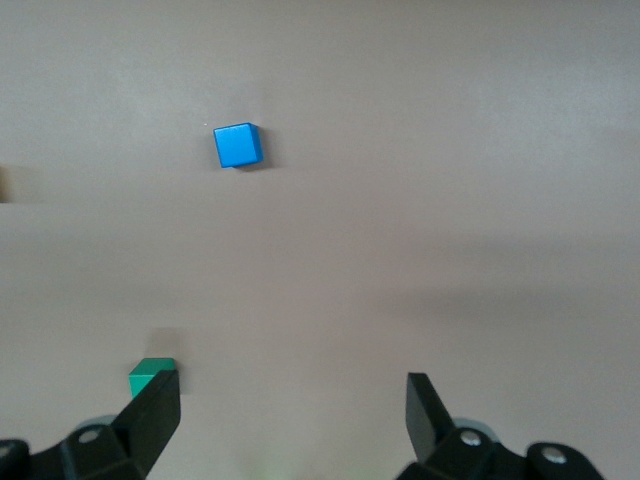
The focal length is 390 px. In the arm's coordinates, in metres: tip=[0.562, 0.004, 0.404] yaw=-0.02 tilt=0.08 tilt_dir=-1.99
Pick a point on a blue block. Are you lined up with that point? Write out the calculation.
Blue block: at (239, 146)
Going straight down, the gripper lands at: (321, 228)
Offset right in the picture ≈ -0.102 m
Offset up in the picture ≈ 0.114 m
Picture right, in the arm's axes = (cos(yaw), sin(yaw)) = (cos(-0.02), sin(-0.02)) = (1.000, -0.020)
Picture up, in the arm's axes = (-sin(yaw), cos(yaw)) = (0.020, 1.000)
Move = offset right * picture right + offset up * picture up = -0.102 * (1.000, -0.020) + 0.114 * (0.020, 1.000) = (-0.100, 0.116) m
New position = tip + move = (0.562, 0.004) + (-0.100, 0.116) = (0.462, 0.120) m
Length of the move = sqrt((-0.100)^2 + 0.116^2) = 0.153 m
Lined up (within 0.02 m)? 0.153 >= 0.02, so no
